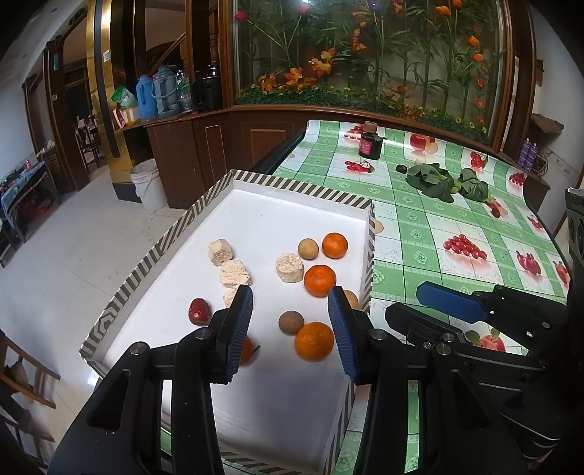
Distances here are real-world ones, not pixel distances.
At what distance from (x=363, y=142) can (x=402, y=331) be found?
19.74 inches

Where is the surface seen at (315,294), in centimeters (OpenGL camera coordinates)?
(2.7, -5.6, -22.1)

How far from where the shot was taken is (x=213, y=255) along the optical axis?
237 mm

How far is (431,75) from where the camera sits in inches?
35.06

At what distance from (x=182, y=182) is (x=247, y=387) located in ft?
5.320

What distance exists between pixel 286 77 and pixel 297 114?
255 millimetres

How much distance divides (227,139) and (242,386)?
1.497 metres

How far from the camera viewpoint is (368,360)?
69 millimetres

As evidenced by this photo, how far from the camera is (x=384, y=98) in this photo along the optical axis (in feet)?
3.529

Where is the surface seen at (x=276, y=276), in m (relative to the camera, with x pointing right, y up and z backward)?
(-0.015, -0.041, -0.246)

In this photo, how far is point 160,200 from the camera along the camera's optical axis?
1661 mm

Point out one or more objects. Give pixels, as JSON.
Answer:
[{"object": "glass flower display", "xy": [365, 51]}]

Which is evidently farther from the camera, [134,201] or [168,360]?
[134,201]

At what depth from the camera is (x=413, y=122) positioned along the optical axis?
1.067 meters

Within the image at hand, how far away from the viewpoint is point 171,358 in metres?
0.067

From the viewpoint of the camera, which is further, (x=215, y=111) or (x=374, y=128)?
(x=215, y=111)

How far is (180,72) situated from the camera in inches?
44.08

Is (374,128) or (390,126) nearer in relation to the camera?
(374,128)
